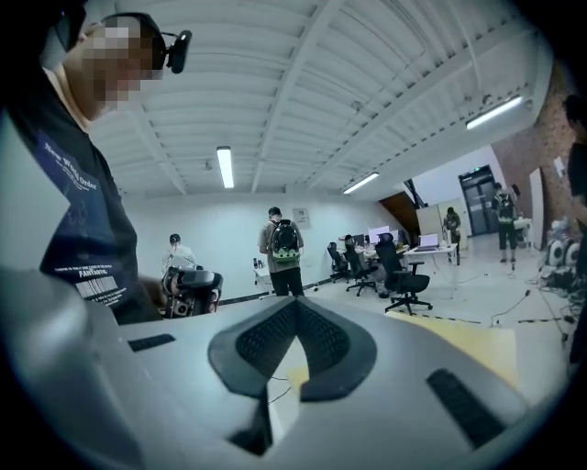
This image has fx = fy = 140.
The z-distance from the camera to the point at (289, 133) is 1.97 m.
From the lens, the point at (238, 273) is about 3.05 m away.
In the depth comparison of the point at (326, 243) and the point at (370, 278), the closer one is the point at (370, 278).
